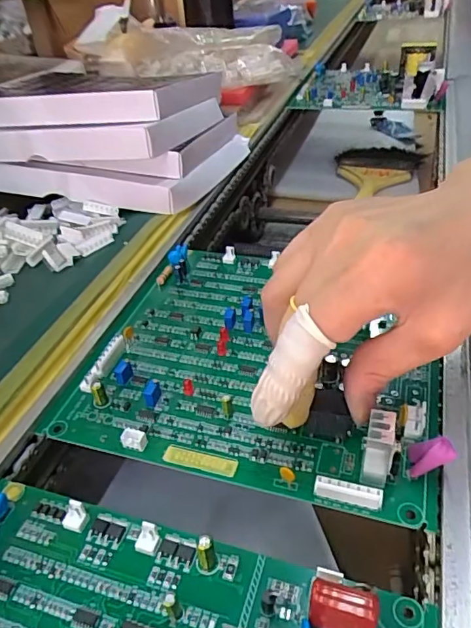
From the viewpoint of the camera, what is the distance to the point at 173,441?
0.240 metres

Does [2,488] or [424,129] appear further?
[424,129]

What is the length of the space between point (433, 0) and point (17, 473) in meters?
1.199

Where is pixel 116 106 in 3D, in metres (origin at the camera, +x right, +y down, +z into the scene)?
(-0.092, -0.159, 0.384)

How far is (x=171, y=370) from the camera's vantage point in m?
0.277

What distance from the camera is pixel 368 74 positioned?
694 mm

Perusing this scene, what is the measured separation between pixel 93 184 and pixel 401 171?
1.368ft

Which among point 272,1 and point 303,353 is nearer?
point 303,353

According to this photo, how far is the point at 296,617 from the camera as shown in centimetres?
17.5

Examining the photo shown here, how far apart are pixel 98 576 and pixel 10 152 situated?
34.1 centimetres

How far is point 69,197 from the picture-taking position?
41.5 cm

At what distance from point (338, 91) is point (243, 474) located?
0.589 meters

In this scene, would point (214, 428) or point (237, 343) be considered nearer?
point (214, 428)

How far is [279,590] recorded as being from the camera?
183 millimetres

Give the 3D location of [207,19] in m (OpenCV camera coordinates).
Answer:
(-0.039, -0.417, 0.707)

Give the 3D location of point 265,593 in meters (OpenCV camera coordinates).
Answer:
(0.011, 0.103, 0.183)

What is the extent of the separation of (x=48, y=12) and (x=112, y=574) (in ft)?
2.136

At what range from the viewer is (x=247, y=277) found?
13.51 inches

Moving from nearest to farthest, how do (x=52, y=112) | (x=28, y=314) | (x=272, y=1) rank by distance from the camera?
(x=28, y=314)
(x=52, y=112)
(x=272, y=1)

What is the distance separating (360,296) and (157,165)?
0.271 metres

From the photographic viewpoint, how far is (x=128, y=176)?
417 millimetres

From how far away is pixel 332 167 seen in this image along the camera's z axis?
699 mm

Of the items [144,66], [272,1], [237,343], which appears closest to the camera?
[237,343]
